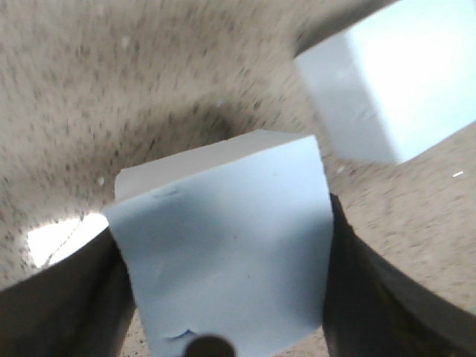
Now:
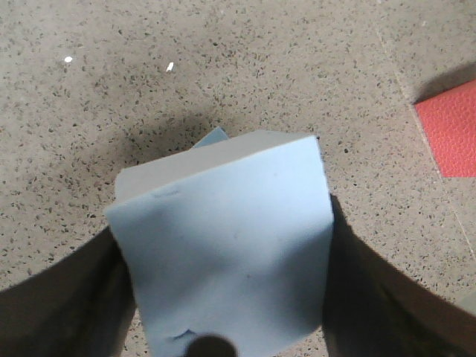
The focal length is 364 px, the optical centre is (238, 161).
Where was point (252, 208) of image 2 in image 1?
moved
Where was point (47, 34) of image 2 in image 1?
out of view
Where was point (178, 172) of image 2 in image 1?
moved
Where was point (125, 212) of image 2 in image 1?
moved
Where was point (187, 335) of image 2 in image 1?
moved
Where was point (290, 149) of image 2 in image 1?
moved
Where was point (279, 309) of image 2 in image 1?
moved
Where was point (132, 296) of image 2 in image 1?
on the gripper
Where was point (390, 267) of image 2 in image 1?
on the gripper
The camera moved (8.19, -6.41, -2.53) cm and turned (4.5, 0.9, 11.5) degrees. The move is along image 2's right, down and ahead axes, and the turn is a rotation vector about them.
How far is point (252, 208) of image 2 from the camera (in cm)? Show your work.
Same point in image 1: it moved, so can't triangulate
Depth by eye ~ 9.8 cm
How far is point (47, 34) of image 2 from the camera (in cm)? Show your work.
Same point in image 1: out of view, so can't triangulate
Depth by eye ~ 22.5 cm
